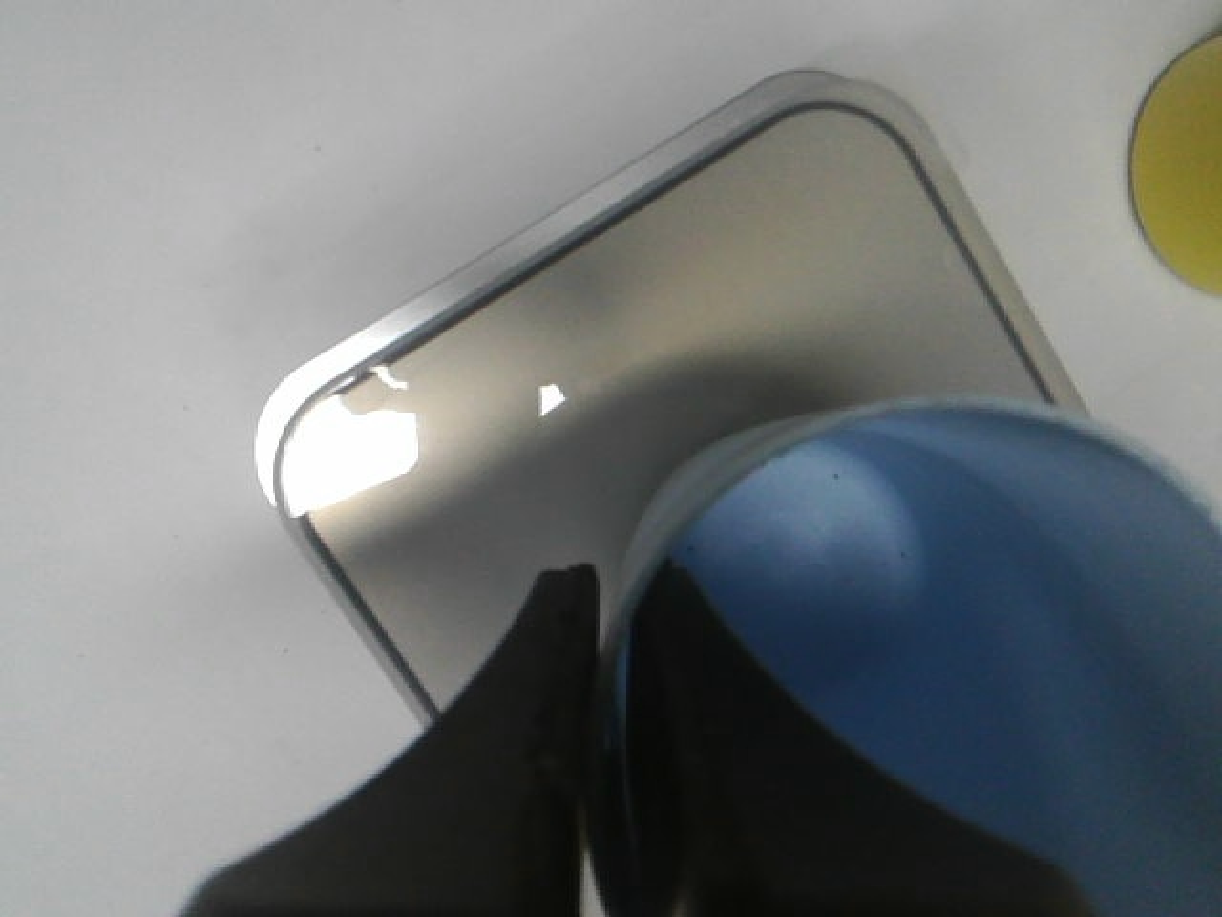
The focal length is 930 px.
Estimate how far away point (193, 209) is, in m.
0.19
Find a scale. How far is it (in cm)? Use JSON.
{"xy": [795, 258], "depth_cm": 17.3}
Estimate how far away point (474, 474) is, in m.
0.17
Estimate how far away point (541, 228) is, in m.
0.17
